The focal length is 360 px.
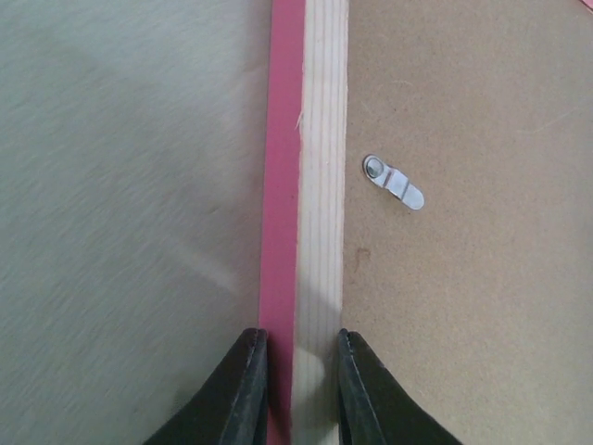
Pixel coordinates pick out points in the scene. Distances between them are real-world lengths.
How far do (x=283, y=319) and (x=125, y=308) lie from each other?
37 mm

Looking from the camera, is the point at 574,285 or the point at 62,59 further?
the point at 574,285

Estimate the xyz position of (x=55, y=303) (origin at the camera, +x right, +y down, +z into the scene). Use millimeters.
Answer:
(-51, 17, 76)

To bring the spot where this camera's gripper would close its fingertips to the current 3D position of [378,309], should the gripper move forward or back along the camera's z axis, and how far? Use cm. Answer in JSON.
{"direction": "forward", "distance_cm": 2.6}

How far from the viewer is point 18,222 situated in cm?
7.3

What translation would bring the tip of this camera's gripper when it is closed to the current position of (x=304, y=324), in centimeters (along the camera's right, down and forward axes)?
(0.0, -1.0, -1.0)

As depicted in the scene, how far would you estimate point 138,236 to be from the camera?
0.085 metres

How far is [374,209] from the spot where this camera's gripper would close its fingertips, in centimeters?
5.4

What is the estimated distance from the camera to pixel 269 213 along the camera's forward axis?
9.9cm

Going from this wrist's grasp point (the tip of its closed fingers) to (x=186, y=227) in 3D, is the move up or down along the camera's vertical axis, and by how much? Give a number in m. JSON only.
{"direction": "up", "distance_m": 0.033}

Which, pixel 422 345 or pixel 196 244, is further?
pixel 422 345

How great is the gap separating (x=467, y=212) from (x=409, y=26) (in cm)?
7.8

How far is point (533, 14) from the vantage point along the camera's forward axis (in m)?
0.185

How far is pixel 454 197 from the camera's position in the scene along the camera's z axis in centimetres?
14.7

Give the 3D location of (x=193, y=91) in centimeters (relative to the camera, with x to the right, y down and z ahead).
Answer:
(-2.7, -3.4, 9.3)

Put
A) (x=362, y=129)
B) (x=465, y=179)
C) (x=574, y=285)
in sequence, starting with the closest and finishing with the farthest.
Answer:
(x=362, y=129) < (x=465, y=179) < (x=574, y=285)

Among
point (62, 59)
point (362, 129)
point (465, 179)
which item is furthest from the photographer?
point (465, 179)

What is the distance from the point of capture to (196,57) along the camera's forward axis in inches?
3.71

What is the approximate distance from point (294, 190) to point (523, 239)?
0.448 feet

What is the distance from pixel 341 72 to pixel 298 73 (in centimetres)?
1.3

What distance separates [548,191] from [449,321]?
10.0cm

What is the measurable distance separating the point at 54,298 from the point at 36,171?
0.089 feet

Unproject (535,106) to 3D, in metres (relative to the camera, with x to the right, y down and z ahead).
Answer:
(0.121, -0.060, 0.183)

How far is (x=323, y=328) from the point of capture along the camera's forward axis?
88 mm

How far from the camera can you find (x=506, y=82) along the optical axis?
0.171m

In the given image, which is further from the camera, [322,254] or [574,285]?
[574,285]

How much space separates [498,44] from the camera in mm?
168
